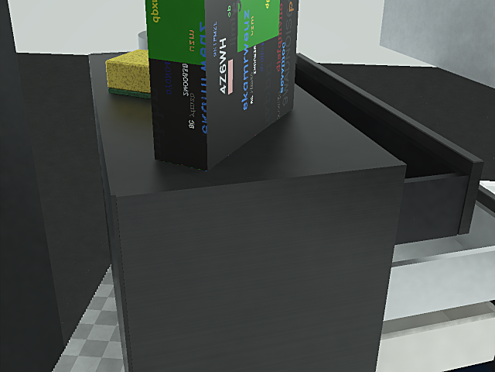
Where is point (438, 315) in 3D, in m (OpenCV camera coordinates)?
(0.248, 0.168, 0.721)

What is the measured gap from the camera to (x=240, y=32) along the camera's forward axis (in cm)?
46.3

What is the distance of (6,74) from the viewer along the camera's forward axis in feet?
4.205

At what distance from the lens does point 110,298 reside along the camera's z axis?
91.1cm

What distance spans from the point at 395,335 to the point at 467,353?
0.352ft

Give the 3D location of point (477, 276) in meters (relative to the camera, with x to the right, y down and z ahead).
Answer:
(0.242, 0.095, 0.586)

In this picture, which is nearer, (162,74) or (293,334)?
(162,74)

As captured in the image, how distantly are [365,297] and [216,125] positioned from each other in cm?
22.0

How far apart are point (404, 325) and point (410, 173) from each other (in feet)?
0.698

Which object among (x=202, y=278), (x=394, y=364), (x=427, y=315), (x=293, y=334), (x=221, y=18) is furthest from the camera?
(x=427, y=315)

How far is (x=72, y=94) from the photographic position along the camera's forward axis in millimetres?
4237

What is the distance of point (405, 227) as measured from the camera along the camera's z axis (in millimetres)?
529

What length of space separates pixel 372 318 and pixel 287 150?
18.8 centimetres

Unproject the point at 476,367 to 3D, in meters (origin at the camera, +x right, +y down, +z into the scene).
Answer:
(0.283, 0.225, 0.691)

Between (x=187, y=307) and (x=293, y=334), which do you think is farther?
(x=293, y=334)

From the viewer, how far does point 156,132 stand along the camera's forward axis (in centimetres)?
46.8

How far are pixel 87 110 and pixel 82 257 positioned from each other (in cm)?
191.6

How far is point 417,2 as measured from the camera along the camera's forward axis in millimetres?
5358

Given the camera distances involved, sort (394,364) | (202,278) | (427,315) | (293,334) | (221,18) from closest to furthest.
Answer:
(221,18) → (202,278) → (293,334) → (394,364) → (427,315)

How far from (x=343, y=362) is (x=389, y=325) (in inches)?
6.50

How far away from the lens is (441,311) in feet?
2.390

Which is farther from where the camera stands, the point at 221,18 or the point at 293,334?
the point at 293,334

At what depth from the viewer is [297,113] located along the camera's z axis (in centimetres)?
60.1
